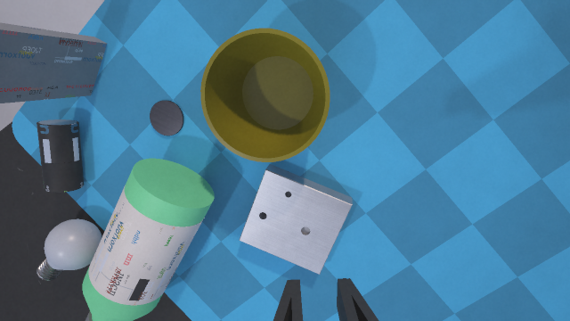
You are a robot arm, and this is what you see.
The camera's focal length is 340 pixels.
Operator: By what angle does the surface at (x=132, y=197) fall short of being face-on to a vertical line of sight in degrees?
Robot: approximately 29 degrees
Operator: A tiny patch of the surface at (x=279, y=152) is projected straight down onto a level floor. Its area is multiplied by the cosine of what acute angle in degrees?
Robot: approximately 83 degrees
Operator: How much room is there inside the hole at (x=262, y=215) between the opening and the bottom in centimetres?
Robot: approximately 0.9 centimeters
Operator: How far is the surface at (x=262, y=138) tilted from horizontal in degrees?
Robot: approximately 74 degrees
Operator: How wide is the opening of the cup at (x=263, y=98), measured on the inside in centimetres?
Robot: approximately 6.7 centimeters
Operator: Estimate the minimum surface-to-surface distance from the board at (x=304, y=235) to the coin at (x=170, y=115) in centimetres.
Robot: approximately 6.9 centimeters
